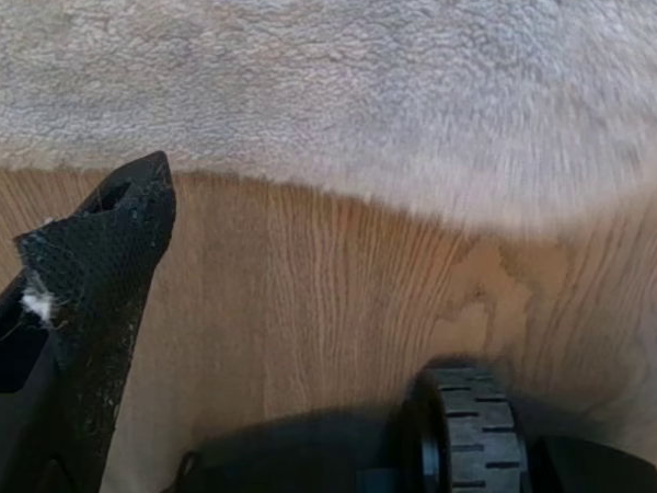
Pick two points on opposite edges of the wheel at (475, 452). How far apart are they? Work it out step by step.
Physical span ≈ 7.7 cm
Endpoints: (422, 457), (523, 449)
Span in pixels = √((523 − 422)² + (457 − 449)²) = 101 px
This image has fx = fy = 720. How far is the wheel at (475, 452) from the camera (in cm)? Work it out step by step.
Depth = focal length × physical span / span in pixels = 720 × 7.7 / 101 = 54.9 cm
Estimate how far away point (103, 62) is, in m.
0.356
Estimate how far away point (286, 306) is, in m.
0.539
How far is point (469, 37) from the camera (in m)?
0.364
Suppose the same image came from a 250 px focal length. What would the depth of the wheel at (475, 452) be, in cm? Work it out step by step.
Depth = focal length × physical span / span in pixels = 250 × 7.7 / 101 = 19.1 cm
